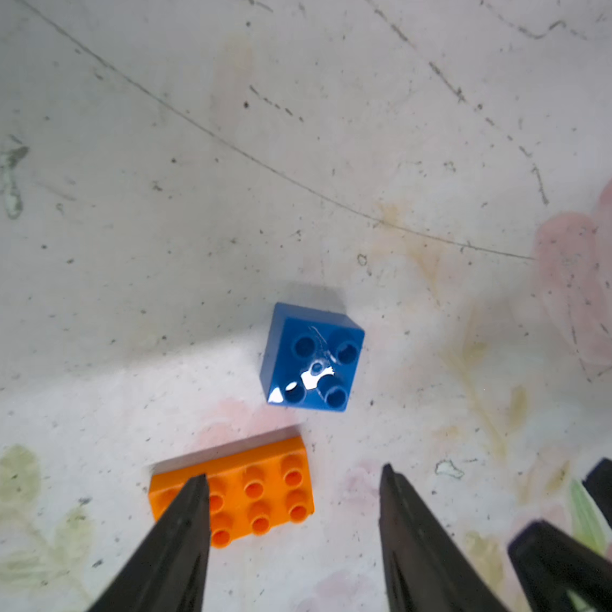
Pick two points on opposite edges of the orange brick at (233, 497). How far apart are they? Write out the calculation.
Real size ≈ 3.2 cm
Edge pixels: (223, 457), (244, 536)
Apparent size = sqrt((244 - 223)^2 + (536 - 457)^2) = 82 px
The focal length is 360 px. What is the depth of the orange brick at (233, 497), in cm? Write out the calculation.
Distance from the camera = focal length * real size / apparent size = 360 * 3.2 / 82 = 14.0 cm
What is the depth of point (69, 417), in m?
0.134
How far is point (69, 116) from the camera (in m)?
0.115
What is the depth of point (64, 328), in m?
0.127
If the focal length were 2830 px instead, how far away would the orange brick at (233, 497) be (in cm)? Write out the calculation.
Distance from the camera = focal length * real size / apparent size = 2830 * 3.2 / 82 = 110.4 cm
